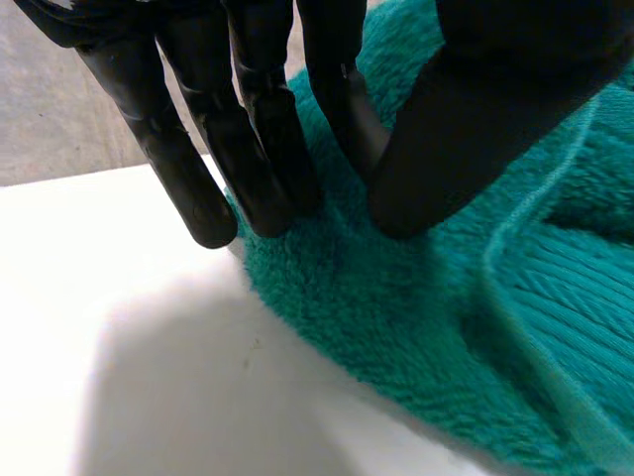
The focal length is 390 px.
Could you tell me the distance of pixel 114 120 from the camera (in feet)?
1.90

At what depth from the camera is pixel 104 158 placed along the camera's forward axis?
23.06 inches

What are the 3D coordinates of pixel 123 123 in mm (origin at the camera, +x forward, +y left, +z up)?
(585, 295, 179)

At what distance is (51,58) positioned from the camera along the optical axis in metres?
0.52

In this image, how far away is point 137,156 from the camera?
60.7cm

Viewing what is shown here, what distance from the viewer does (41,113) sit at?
1.748 ft

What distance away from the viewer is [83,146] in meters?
0.57

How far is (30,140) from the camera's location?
21.08 inches

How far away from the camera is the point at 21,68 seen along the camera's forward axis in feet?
1.67

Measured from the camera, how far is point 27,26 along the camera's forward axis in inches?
19.73
